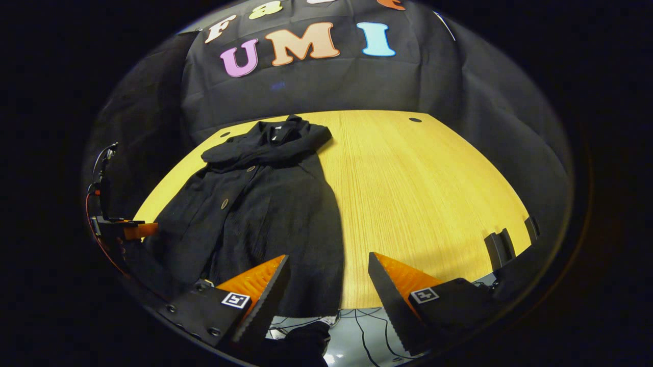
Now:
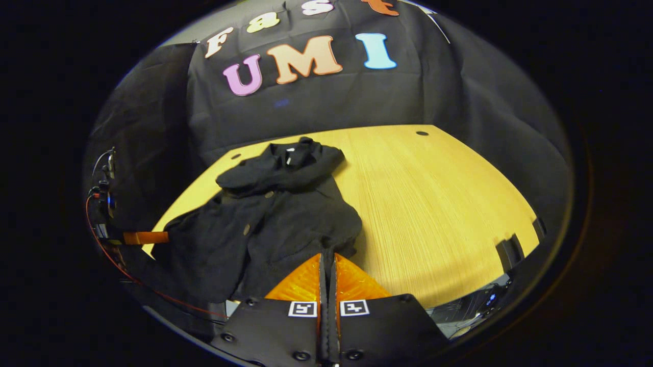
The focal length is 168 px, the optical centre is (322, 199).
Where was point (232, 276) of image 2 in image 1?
[205, 251]
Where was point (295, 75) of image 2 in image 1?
[291, 58]
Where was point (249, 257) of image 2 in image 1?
[223, 231]
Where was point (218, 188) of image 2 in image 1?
[203, 164]
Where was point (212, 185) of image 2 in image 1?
[199, 162]
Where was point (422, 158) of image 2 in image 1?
[412, 142]
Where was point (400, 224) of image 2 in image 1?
[381, 203]
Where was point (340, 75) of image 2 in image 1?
[336, 60]
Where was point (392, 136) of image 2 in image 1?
[384, 120]
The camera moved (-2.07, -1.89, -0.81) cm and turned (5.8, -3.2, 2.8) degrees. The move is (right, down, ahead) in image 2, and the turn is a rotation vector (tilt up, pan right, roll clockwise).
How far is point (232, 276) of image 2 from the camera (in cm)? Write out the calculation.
In image 1: (205, 251)
Lens distortion: too large to triangulate
Estimated depth: about 21.3 cm
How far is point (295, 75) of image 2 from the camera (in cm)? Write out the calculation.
In image 1: (291, 58)
Lens distortion: too large to triangulate
Estimated depth: about 63.3 cm
